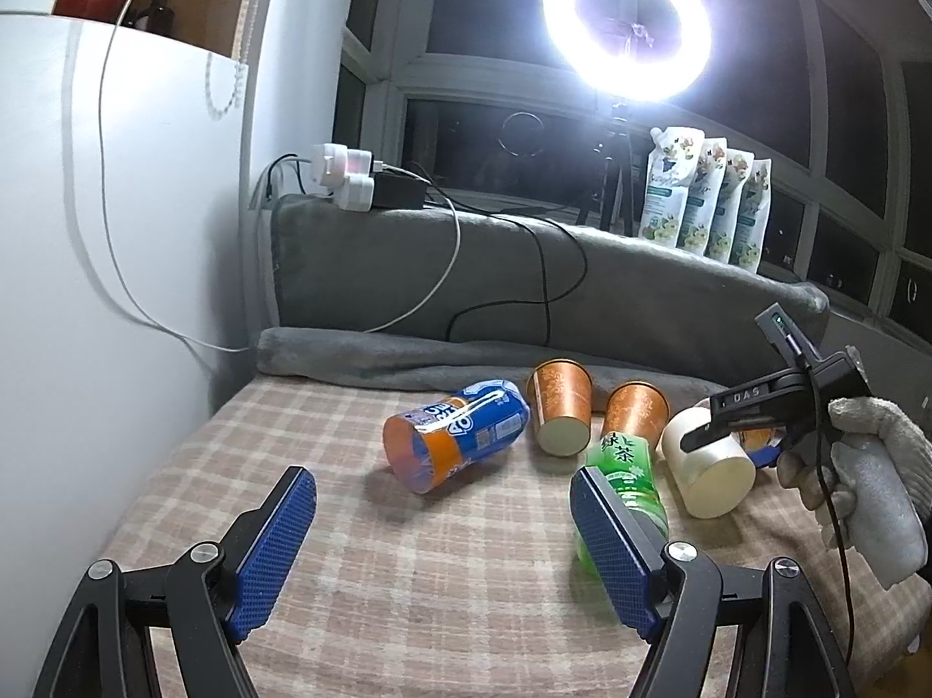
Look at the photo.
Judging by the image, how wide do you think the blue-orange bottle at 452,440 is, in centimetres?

The blue-orange bottle at 452,440 is approximately 5.9 cm in width.

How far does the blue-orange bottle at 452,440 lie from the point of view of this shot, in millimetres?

In camera coordinates, the blue-orange bottle at 452,440 has a depth of 301 mm.

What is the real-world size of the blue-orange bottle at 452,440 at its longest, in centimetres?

Taking its longest dimension, the blue-orange bottle at 452,440 measures about 13.2 cm.

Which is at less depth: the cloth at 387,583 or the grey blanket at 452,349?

Of the cloth at 387,583 and the grey blanket at 452,349, the shallower in depth is the cloth.

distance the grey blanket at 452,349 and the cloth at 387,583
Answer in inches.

The cloth at 387,583 lies at a distance from the grey blanket at 452,349 of about 11.2 in.

